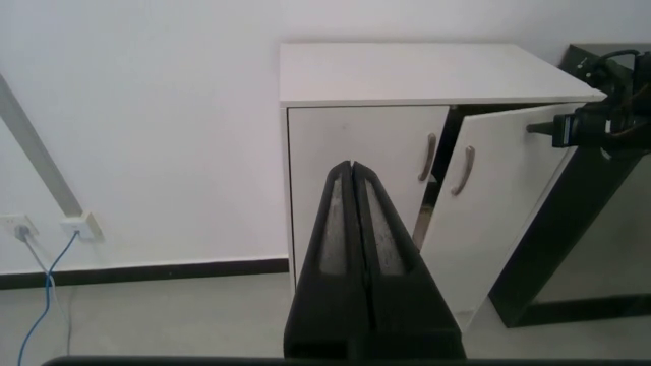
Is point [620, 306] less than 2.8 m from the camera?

yes

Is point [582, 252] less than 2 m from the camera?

yes

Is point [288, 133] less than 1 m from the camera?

yes

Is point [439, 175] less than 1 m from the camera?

yes

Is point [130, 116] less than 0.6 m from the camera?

no

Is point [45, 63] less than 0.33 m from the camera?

no

